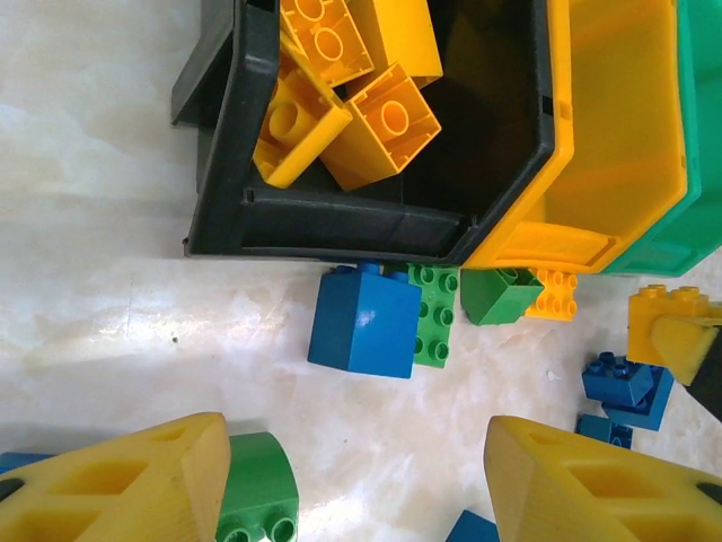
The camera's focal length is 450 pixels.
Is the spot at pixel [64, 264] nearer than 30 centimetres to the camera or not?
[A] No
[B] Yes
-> [B]
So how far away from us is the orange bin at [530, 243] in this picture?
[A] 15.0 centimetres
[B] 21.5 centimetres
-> [B]
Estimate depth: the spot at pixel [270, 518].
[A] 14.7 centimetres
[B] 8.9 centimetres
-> [A]
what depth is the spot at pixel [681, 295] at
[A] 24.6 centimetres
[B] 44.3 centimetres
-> [A]
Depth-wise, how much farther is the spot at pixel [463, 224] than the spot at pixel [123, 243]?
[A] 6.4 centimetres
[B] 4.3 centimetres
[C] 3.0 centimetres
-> [C]
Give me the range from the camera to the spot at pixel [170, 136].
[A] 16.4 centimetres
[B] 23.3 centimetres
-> [A]
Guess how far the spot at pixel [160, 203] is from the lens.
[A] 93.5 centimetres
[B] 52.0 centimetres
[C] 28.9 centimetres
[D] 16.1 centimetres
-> [D]
